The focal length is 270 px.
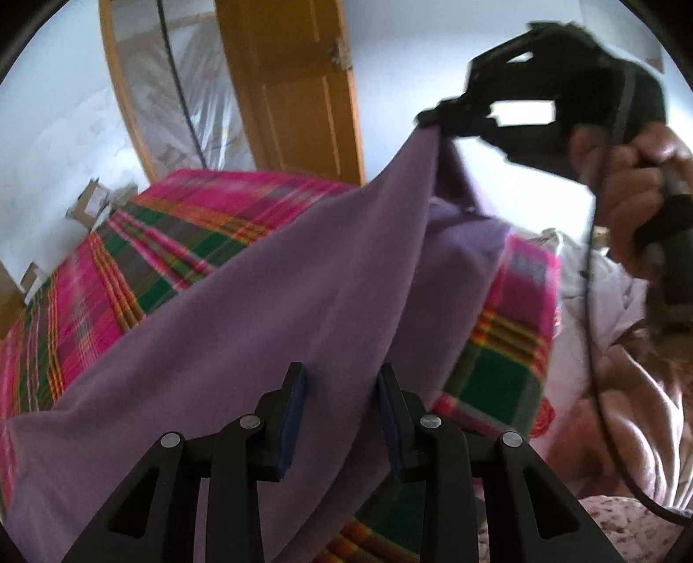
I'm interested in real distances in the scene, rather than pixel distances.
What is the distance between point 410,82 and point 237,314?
1380mm

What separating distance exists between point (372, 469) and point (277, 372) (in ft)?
0.217

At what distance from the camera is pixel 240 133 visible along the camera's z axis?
172.7 cm

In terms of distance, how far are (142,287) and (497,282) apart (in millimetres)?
313

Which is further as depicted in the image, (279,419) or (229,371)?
(229,371)

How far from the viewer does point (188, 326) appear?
147 mm

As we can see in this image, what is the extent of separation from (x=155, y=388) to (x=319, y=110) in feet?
4.694

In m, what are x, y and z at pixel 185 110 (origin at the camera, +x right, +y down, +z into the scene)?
(-1.053, -1.155, 1.293)

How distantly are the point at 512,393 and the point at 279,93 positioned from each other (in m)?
1.694

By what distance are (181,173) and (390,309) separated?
23.26 inches

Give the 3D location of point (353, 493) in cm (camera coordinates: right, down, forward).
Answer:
(0.3, 9.1, 9.0)

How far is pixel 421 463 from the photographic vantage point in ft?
0.197

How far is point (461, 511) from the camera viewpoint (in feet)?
0.125

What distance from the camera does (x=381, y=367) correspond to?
4.53 inches

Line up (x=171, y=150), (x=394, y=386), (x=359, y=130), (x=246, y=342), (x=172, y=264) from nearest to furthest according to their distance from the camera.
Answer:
1. (x=394, y=386)
2. (x=246, y=342)
3. (x=172, y=264)
4. (x=359, y=130)
5. (x=171, y=150)

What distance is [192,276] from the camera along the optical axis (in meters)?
0.212

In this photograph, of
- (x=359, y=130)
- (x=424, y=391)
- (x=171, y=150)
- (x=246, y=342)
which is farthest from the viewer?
(x=171, y=150)

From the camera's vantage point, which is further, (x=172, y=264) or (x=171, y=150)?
(x=171, y=150)

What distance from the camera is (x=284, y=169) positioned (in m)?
1.716

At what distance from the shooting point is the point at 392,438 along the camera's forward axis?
7.5 centimetres

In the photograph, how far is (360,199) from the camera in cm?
18.8

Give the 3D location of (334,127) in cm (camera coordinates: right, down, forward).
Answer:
(-5.9, -78.6, 121.8)

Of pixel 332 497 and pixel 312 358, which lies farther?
pixel 312 358
